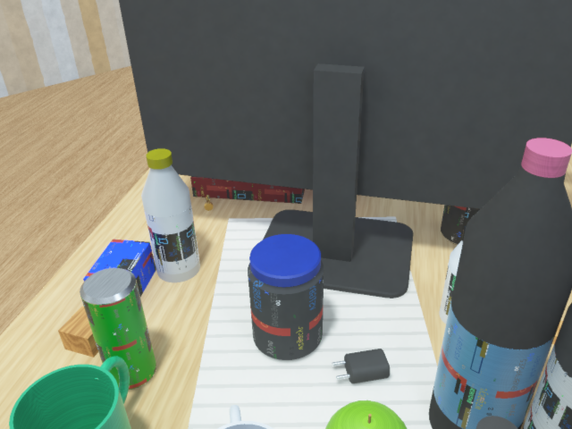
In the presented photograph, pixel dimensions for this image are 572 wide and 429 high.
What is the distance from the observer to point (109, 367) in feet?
1.65

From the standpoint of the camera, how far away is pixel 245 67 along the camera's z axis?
0.65 metres

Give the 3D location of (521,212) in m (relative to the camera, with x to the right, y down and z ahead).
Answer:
(0.168, -0.002, 0.367)

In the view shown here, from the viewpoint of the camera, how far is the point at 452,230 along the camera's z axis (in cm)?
76.6

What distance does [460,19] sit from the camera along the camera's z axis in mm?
552

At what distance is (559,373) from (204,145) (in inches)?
19.96

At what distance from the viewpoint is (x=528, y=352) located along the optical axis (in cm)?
41.1

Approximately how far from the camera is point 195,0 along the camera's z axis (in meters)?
0.62

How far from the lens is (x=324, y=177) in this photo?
0.67 m

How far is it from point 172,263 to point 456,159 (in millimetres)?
390

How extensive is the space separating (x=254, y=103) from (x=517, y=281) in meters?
0.41

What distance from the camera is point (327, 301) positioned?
0.68 meters

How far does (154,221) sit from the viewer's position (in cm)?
67.1

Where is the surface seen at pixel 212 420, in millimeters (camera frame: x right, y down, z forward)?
(-76, 212, 543)

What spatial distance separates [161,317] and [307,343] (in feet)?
0.65

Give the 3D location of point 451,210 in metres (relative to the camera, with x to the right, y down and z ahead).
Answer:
(0.242, -0.006, 0.755)

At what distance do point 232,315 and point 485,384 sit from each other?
1.082ft

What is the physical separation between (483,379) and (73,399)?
376 millimetres
